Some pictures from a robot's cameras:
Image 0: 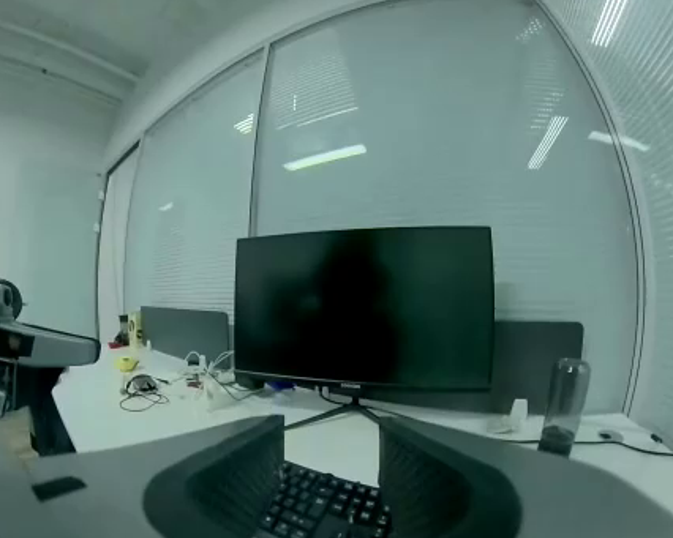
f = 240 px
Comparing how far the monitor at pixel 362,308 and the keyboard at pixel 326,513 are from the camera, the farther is the monitor.
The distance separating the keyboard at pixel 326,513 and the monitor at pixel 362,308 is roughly 37.5 centimetres.
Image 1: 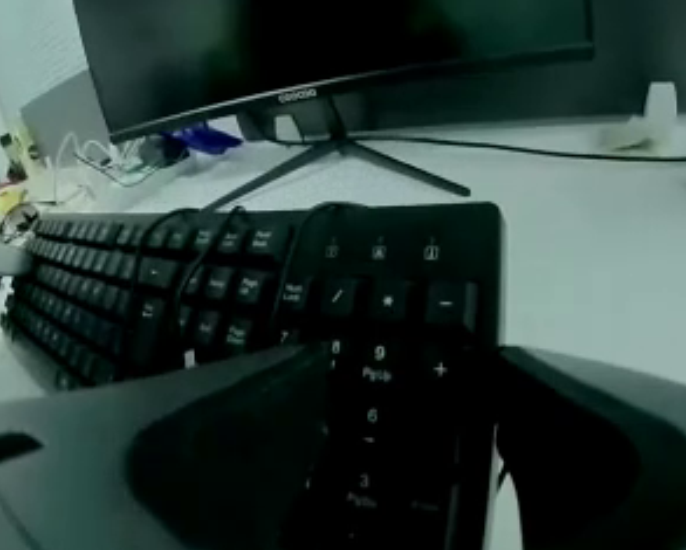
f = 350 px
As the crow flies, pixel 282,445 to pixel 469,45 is 32.9 centimetres.
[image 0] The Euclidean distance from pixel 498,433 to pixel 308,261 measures 58.4 centimetres.
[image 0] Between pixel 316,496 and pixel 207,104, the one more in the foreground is pixel 316,496.
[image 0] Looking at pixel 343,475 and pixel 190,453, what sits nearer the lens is pixel 190,453.
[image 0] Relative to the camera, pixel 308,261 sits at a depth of 54.8 centimetres.
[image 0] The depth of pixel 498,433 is 39.6 centimetres.
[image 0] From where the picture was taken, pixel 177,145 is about 121.9 centimetres away.
